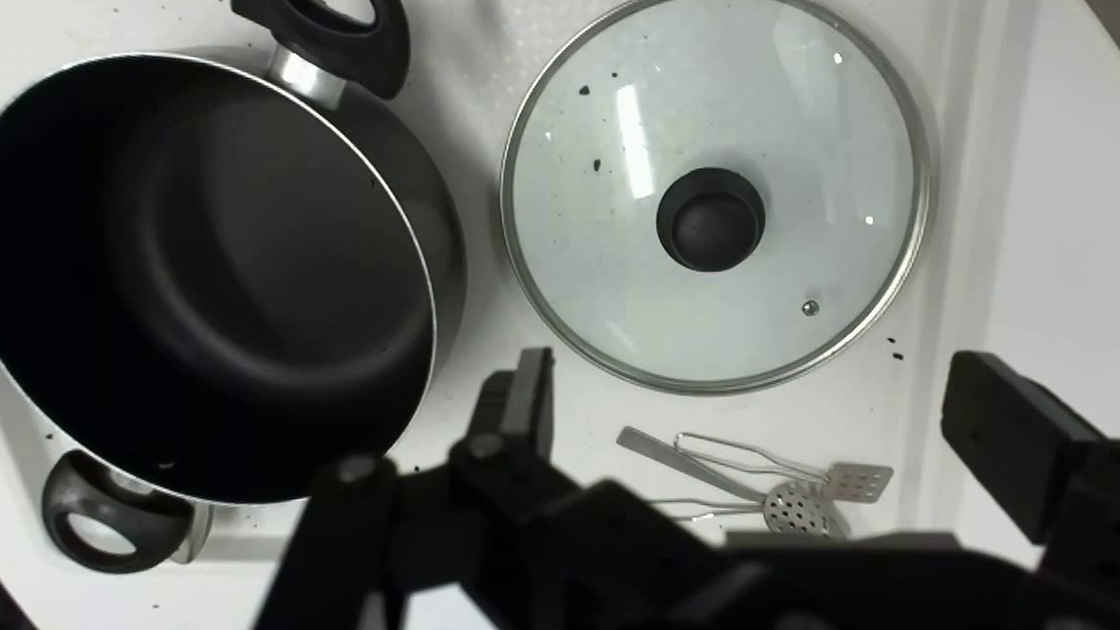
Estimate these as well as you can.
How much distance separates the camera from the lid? 40.2 cm.
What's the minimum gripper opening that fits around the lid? 25.1 cm.
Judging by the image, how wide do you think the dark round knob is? 6.0 cm.
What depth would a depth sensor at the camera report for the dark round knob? 38.0 cm.
